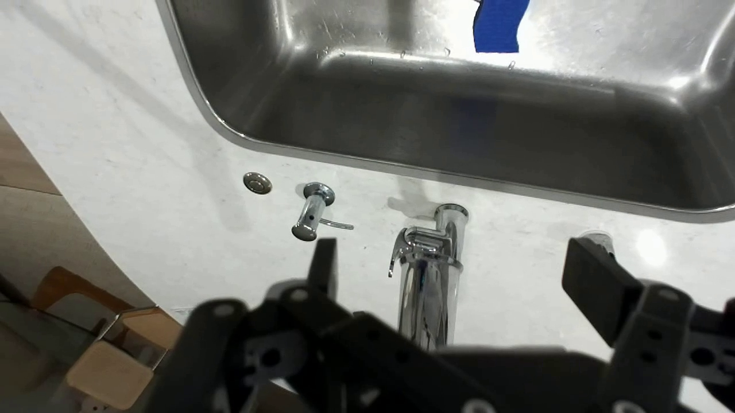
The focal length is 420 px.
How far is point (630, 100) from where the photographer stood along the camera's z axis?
671 millimetres

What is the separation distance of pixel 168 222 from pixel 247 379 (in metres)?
0.804

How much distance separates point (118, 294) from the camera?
3592 millimetres

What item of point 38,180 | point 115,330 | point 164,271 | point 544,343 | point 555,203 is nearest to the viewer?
point 555,203

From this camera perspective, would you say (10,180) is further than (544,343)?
Yes

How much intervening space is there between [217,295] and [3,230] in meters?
3.196

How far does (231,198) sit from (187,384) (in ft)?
2.214

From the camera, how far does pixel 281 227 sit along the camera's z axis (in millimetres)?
765

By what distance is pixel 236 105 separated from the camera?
62.8 centimetres

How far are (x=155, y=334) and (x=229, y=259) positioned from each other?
2.461m

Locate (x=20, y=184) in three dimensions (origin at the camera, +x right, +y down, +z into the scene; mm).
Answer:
(-2223, -143, 2684)

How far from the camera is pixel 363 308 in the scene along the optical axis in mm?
946

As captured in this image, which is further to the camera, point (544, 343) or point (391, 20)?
point (544, 343)

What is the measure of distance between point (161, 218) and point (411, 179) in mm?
518

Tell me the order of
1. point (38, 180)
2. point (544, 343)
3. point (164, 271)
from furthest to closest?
point (38, 180), point (164, 271), point (544, 343)

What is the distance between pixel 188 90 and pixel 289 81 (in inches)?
7.07

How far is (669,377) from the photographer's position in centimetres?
7.9

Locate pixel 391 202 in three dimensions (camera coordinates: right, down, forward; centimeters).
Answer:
(3.2, -0.7, 65.7)

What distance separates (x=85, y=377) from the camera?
270.0 cm

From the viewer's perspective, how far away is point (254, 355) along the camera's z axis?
112mm

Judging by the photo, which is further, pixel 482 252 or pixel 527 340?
pixel 527 340

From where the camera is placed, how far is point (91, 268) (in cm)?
335.7

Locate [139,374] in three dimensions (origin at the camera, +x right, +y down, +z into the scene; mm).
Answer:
(-1632, 1182, 2984)
